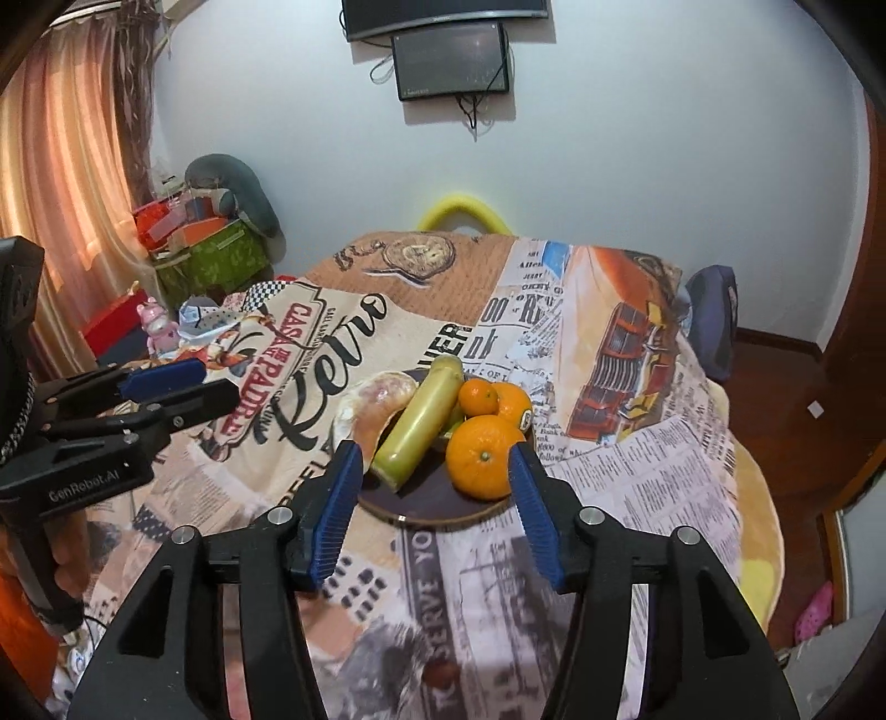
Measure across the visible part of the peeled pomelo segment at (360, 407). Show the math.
Real span ≈ 4.6 cm
Endpoints: (342, 396), (387, 424)
Span in pixels = √((387 - 342)² + (424 - 396)²) = 53 px
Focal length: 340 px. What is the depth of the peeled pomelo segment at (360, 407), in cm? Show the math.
Depth = focal length × real span / span in pixels = 340 × 4.6 / 53 = 29.5 cm
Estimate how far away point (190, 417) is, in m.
0.126
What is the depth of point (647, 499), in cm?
24.4
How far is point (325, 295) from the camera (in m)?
0.540
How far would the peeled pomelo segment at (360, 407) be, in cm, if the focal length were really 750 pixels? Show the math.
Depth = focal length × real span / span in pixels = 750 × 4.6 / 53 = 65.1 cm
